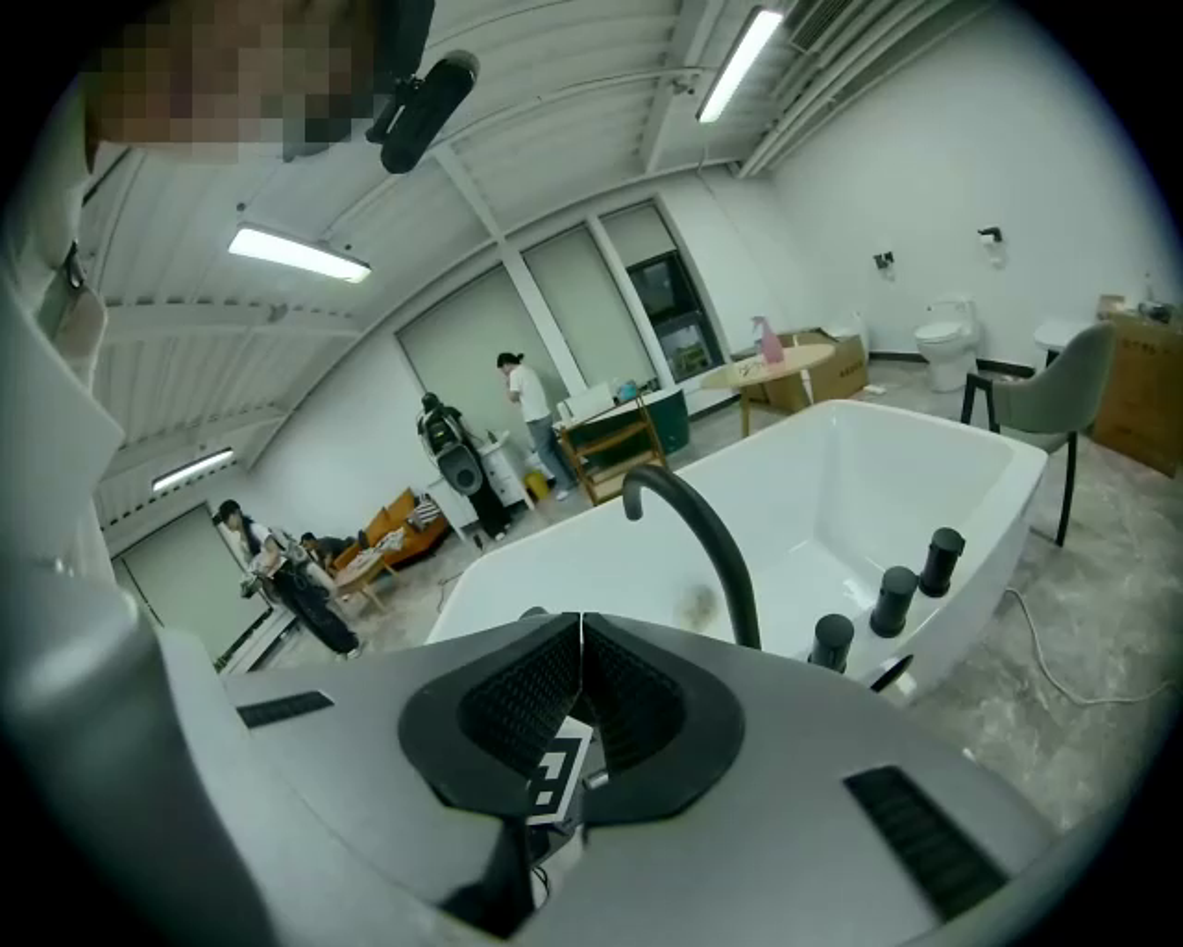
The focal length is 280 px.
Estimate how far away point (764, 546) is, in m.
0.850
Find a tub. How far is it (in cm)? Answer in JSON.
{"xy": [840, 494], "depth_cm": 74.5}
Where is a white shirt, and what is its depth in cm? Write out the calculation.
Location: (524, 380)
Opposite edges: (516, 366), (541, 417)
Apparent span = √((541 - 516)² + (417 - 366)²) = 57 px
Physical span ≈ 52.4 cm
Depth = focal length × physical span / apparent span = 280 × 52.4 / 57 = 257.4 cm
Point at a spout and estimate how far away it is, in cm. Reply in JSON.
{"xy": [729, 563], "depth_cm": 19.4}
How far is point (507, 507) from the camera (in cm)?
296.3
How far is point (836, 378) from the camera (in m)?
1.701
